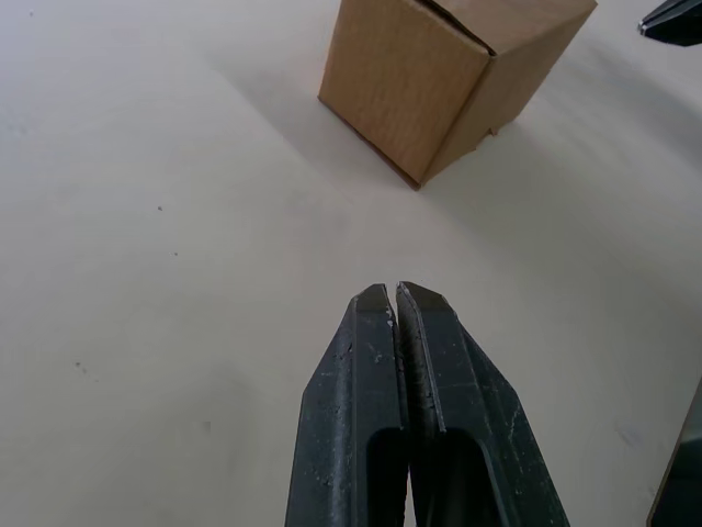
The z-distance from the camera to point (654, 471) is fifteen centimetres.
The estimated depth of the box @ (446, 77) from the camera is sixteen centimetres.
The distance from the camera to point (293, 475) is six centimetres.
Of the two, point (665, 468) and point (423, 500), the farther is point (665, 468).
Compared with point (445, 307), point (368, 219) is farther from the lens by ten centimetres.
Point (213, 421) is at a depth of twelve centimetres.
